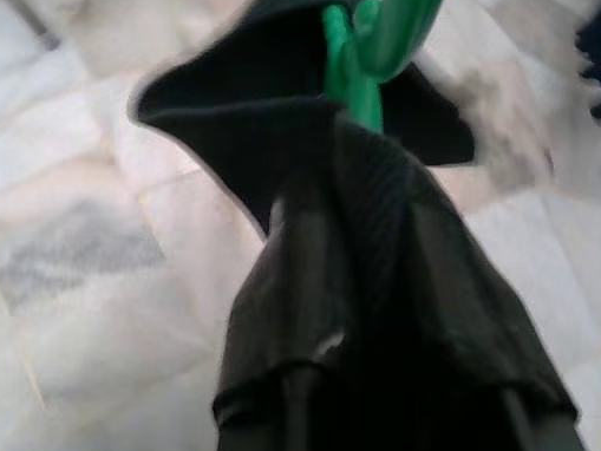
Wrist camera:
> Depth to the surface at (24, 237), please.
77.7 cm
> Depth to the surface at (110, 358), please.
72.5 cm
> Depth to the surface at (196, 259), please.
81.3 cm
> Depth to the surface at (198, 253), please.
81.9 cm
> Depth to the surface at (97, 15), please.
98.1 cm
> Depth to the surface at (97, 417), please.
69.0 cm
